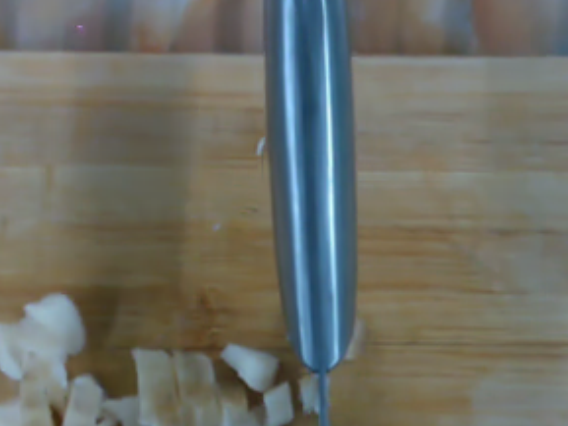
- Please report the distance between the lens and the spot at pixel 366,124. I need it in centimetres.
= 29.8
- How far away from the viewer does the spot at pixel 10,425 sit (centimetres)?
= 29.4
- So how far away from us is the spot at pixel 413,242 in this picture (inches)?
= 11.6
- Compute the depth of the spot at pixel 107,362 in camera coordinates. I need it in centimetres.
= 30.2
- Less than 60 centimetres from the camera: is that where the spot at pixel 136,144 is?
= yep
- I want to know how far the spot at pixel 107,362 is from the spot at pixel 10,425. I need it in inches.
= 1.4
